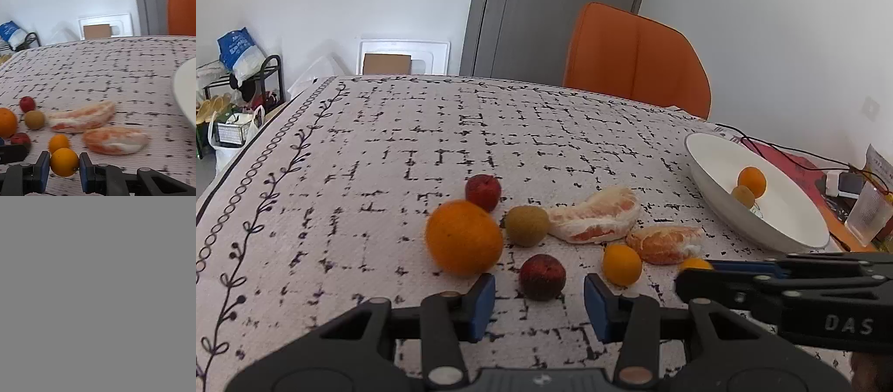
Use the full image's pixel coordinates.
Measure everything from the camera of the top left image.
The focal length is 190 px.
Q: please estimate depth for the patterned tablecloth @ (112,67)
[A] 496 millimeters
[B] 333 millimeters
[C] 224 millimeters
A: [B]
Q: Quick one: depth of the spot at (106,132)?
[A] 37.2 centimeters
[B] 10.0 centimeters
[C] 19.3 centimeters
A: [C]
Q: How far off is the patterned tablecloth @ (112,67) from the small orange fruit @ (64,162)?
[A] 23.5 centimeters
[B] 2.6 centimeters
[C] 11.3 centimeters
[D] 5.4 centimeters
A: [A]
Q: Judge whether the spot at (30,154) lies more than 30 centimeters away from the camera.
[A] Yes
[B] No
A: [B]
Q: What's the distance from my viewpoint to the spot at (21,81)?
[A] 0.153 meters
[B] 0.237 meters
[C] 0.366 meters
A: [C]
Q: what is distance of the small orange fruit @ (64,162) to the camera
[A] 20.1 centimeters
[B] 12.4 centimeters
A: [B]
